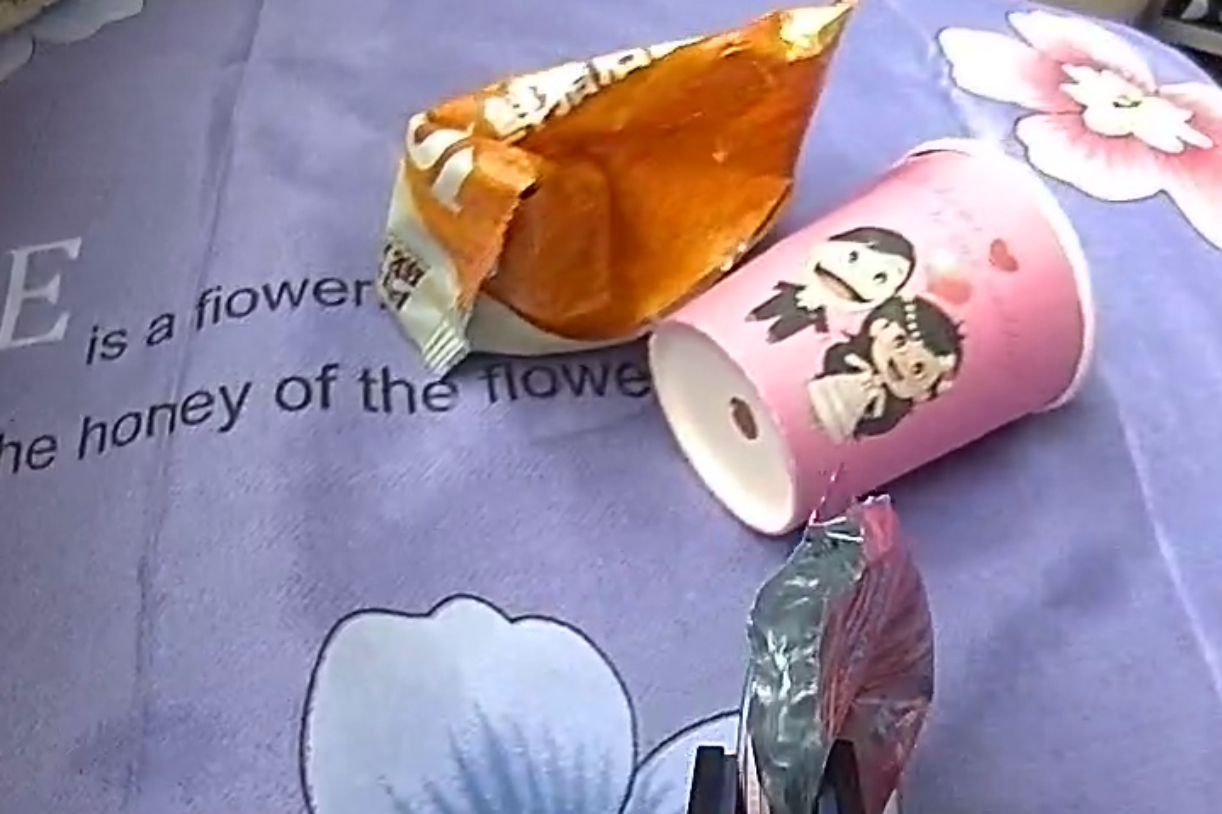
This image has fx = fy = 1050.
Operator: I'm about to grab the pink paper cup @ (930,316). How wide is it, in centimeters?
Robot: 5.8
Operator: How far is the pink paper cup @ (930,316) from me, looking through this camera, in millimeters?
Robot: 214
